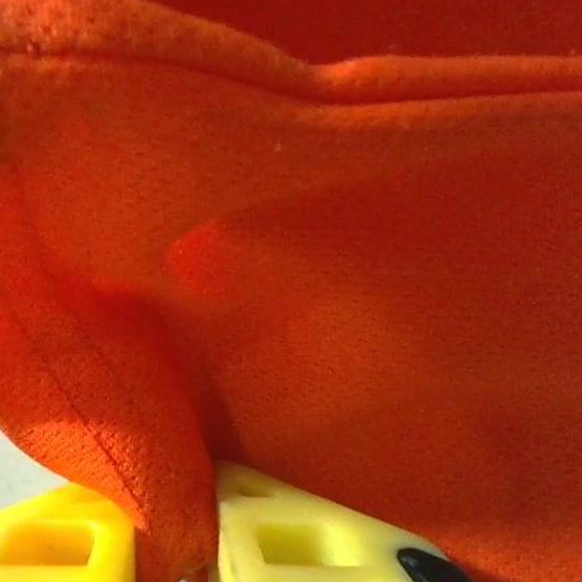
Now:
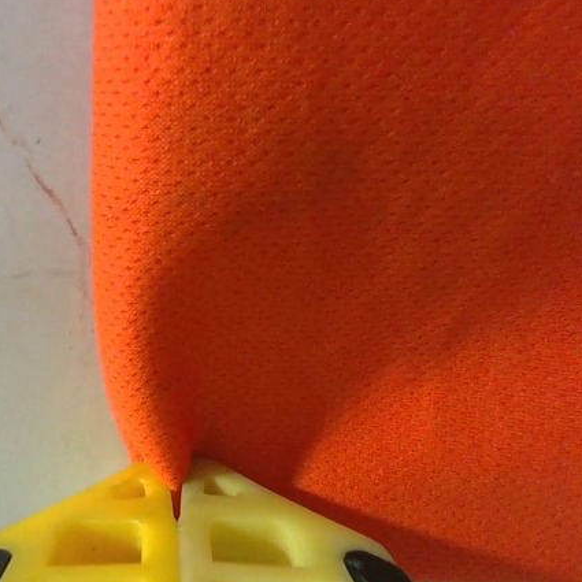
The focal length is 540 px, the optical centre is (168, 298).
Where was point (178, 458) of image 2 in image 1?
moved
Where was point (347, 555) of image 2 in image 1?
on the gripper
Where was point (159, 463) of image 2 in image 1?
moved
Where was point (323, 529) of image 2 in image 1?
on the gripper
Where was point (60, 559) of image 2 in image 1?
on the gripper
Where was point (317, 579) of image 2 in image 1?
on the gripper
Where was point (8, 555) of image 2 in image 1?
on the gripper
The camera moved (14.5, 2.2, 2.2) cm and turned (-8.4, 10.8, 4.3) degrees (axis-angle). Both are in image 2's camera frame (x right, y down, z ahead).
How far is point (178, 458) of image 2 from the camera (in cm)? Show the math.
In image 1: it moved, so can't triangulate
Depth by eye ≈ 8.5 cm
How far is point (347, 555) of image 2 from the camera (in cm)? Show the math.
In image 1: it moves with the camera, so can't triangulate
Depth by eye ≈ 6.3 cm
